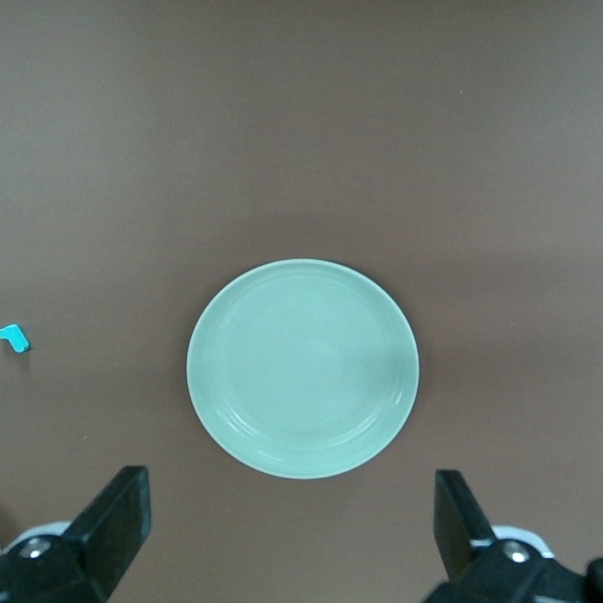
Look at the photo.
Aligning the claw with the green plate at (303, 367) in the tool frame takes 9 mm left and 30 mm down.
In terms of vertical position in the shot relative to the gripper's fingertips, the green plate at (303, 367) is further up.
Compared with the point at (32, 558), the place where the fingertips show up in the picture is higher.
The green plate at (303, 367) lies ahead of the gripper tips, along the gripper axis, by 274 mm.
